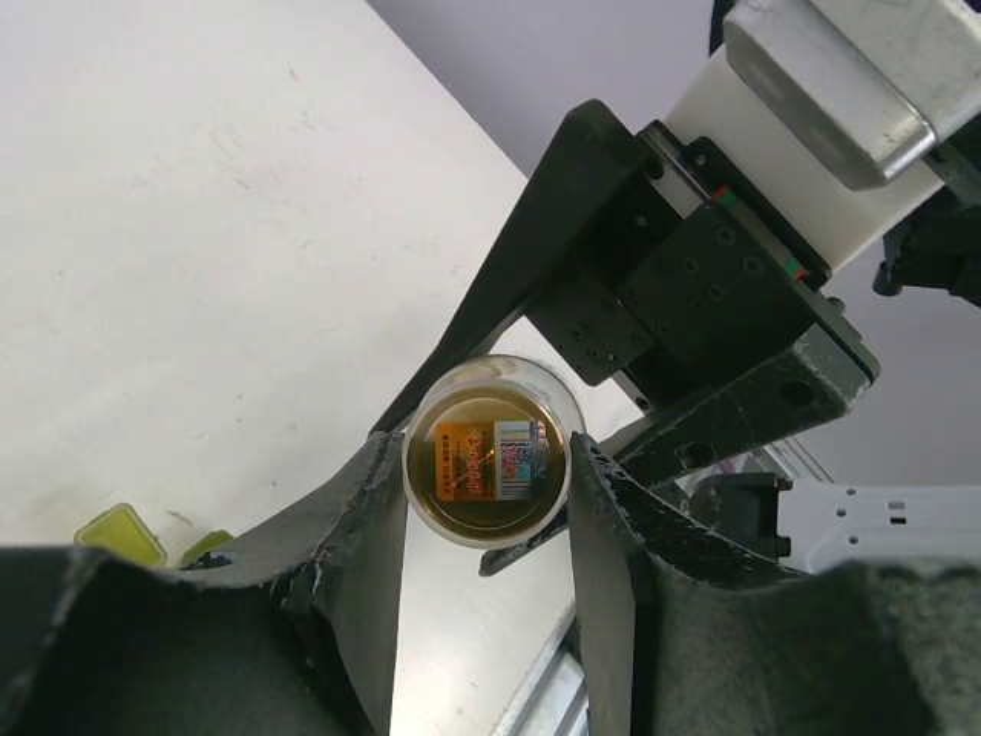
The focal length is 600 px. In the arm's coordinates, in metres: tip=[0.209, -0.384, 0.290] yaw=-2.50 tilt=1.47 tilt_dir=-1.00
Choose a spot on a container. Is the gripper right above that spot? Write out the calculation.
Container: pixel (485, 448)
Where the gripper would land: (491, 446)
Error right in the picture ~ -0.006 m
Error up in the picture ~ -0.004 m
Picture right, in the arm's axes = (cos(yaw), sin(yaw)) = (cos(-2.50), sin(-2.50)) = (-0.801, -0.598)
Picture up, in the arm's axes = (-sin(yaw), cos(yaw)) = (0.598, -0.801)
Move = error right * picture right + error up * picture up = -0.006 * (-0.801, -0.598) + (-0.004) * (0.598, -0.801) = (0.002, 0.007) m
New position = tip + move = (0.209, -0.384) + (0.002, 0.007) = (0.211, -0.377) m
Length of the move = sqrt(0.002**2 + 0.007**2) = 0.007 m
Lined up (within 0.02 m)? 0.007 < 0.02, so yes
